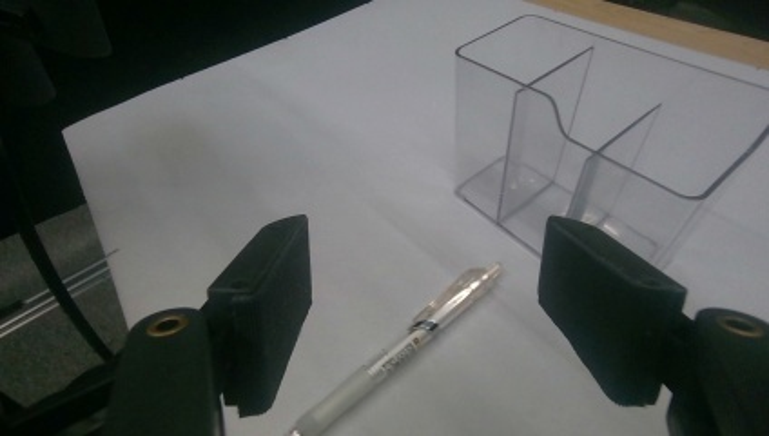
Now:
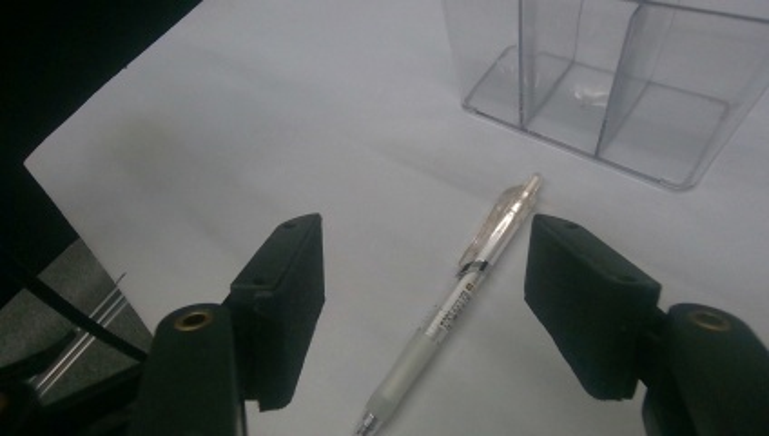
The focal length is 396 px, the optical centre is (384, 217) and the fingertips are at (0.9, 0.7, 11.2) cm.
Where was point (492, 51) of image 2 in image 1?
[490, 155]
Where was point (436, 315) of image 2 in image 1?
[381, 357]
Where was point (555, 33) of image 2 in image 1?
[539, 152]
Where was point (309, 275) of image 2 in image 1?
[292, 278]
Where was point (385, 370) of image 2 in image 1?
[322, 395]
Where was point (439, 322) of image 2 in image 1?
[382, 364]
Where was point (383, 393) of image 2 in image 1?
[314, 415]
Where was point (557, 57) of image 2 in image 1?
[539, 173]
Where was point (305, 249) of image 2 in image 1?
[288, 252]
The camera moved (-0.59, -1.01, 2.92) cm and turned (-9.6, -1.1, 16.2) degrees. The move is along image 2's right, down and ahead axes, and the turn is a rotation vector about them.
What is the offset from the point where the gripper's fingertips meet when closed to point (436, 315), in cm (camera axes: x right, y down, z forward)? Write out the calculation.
In image 1: (381, 357)
Lens distortion: small
Without the rotation = (381, 357) rotated by (9.6, 1.1, -16.2) degrees = (417, 281)
Shift in y = 281 - 315 = -34 px
Pixels from centre = 281 - 217 = 64 px
Depth = (focal length * move down - pixels from centre * move ahead) / shift = (396 * (-1.01) - 64 * 2.92) / (-34) = (-399.96 - 186.88) / (-34) = -586.84 / (-34) = 17.3 cm
Right of the camera = (x - centre x) * depth / focal length = (436 - 384) * 17.3 / 396 = 2.3 cm
Down from the camera = (y - centre y) * depth / focal length = (315 - 217) * 17.3 / 396 = 4.3 cm
Offset = (right, down, depth) - fingertips = (2.3, 4.3, 17.3) - (0.9, 0.7, 11.2) = (1.4, 3.6, 6.1) cm
Between the fingers? no
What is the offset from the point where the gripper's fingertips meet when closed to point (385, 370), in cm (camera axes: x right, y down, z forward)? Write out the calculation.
In image 1: (322, 395)
Lens distortion: small
Without the rotation = (322, 395) rotated by (9.6, 1.1, -16.2) degrees = (373, 329)
Shift in y = 329 - 370 = -41 px
Pixels from centre = 329 - 217 = 112 px
Depth = (focal length * move down - pixels from centre * move ahead) / shift = (396 * (-1.01) - 112 * 2.92) / (-41) = (-399.96 - 327.04) / (-41) = -727 / (-41) = 17.7 cm
Right of the camera = (x - centre x) * depth / focal length = (385 - 384) * 17.7 / 396 = 0.0 cm
Down from the camera = (y - centre y) * depth / focal length = (370 - 217) * 17.7 / 396 = 6.8 cm
Offset = (right, down, depth) - fingertips = (0.0, 6.8, 17.7) - (0.9, 0.7, 11.2) = (-0.9, 6.1, 6.5) cm
Between the fingers? no
